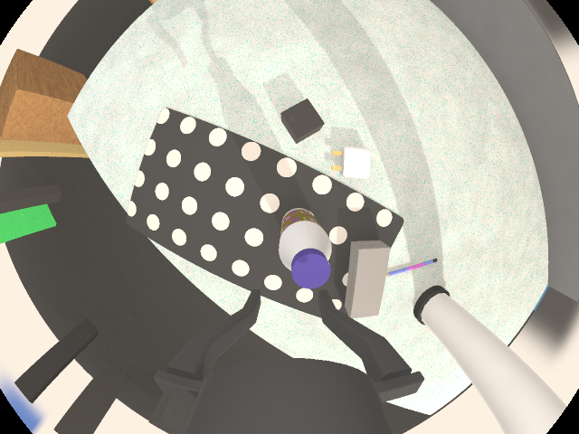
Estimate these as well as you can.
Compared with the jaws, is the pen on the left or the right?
Right.

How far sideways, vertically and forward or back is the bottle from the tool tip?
0.011 m to the right, 0.032 m up and 0.047 m forward.

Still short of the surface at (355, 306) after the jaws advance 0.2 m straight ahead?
No.

